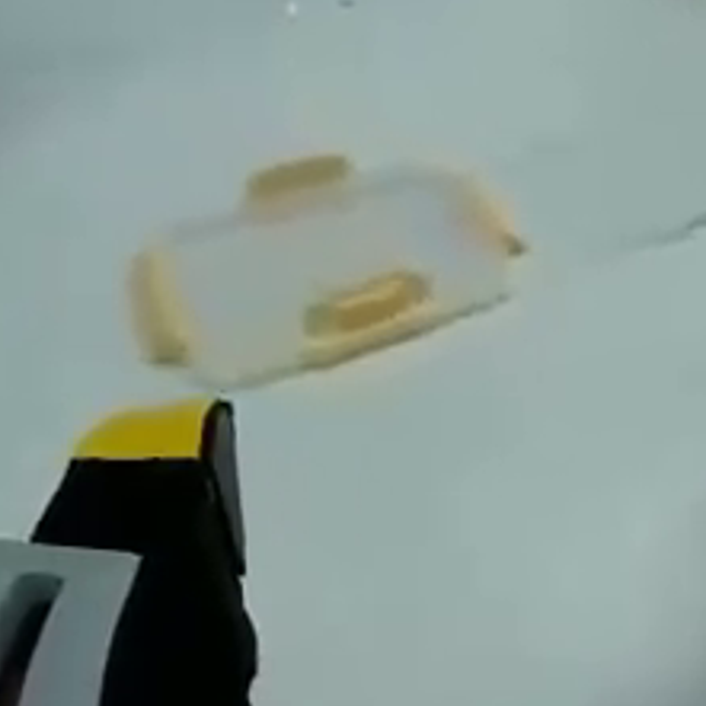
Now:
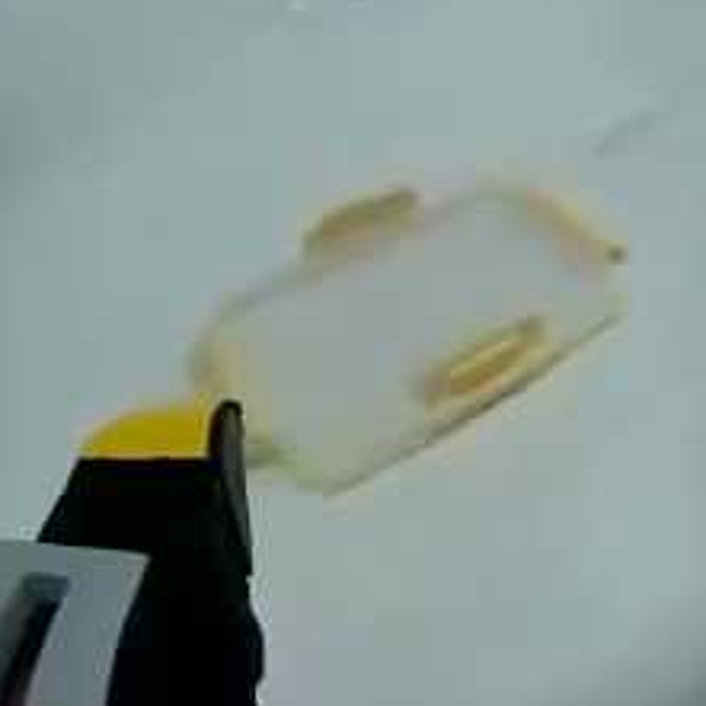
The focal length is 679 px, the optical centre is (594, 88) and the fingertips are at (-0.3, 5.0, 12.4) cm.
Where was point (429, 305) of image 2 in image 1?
[341, 259]
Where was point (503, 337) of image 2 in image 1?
[392, 280]
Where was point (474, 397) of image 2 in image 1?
[360, 335]
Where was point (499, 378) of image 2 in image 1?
[386, 322]
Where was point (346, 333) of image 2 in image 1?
[265, 271]
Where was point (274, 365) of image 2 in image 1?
[198, 286]
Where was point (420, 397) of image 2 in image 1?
[309, 325]
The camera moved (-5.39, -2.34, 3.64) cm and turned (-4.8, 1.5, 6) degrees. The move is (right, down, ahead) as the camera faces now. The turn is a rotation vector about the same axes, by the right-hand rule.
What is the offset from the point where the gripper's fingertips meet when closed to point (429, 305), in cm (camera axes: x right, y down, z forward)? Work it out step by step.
In image 1: (341, 259)
Lens distortion: too large to triangulate
Estimated depth: about 29.1 cm
Right of the camera: about -7.5 cm
Down from the camera: about 9.9 cm
Offset = (right, down, depth) - fingertips = (-7.5, 9.9, 29.1) - (-0.3, 5.0, 12.4) = (-7.2, 4.9, 16.7) cm
Between the fingers? no
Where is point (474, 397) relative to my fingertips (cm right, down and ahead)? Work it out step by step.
In image 1: (360, 335)
Lens distortion: too large to triangulate
Estimated depth: about 24.5 cm
Right of the camera: about -4.7 cm
Down from the camera: about 12.2 cm
Offset = (right, down, depth) - fingertips = (-4.7, 12.2, 24.5) - (-0.3, 5.0, 12.4) = (-4.4, 7.2, 12.1) cm
Between the fingers? no
